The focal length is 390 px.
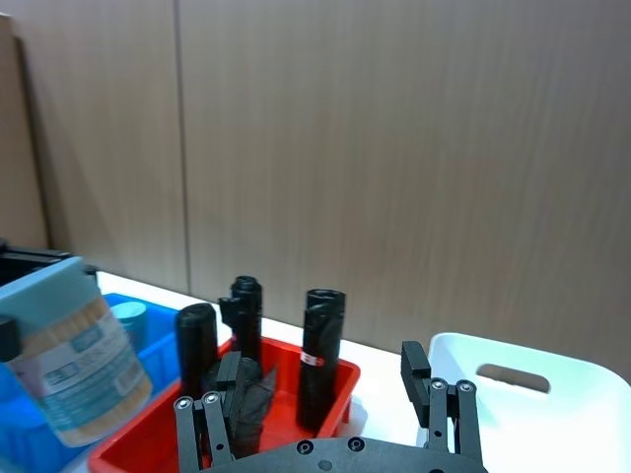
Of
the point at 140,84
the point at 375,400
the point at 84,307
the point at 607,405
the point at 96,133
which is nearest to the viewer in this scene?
the point at 84,307

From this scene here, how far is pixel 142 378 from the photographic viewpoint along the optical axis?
201mm

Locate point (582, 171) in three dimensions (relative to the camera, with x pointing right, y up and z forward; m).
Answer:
(0.322, 0.078, 0.462)

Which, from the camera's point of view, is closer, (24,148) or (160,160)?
(160,160)

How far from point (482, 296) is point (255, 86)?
0.461 metres

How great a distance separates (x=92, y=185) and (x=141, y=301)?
35.1cm

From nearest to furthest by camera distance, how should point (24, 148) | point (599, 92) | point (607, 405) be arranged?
point (607, 405)
point (599, 92)
point (24, 148)

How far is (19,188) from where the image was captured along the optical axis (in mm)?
805

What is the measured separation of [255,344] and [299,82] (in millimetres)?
378

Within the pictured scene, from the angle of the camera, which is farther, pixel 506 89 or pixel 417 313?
pixel 417 313

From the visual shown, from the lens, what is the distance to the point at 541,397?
1.458 ft

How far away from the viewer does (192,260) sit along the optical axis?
2.437 feet

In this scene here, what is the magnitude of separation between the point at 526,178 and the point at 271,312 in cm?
45.8

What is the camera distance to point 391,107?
20.91 inches

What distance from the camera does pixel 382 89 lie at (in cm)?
53.0

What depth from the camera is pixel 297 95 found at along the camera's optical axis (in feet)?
1.904

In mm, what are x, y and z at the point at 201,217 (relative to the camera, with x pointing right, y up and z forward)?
(-204, 36, 708)

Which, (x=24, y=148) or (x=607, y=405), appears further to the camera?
(x=24, y=148)

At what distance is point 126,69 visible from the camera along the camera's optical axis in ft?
2.247

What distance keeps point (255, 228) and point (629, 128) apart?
1.718 feet

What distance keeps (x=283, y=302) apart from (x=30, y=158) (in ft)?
2.069

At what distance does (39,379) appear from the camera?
0.170m

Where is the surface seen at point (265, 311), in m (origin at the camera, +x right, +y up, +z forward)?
(-0.087, -0.136, 0.706)
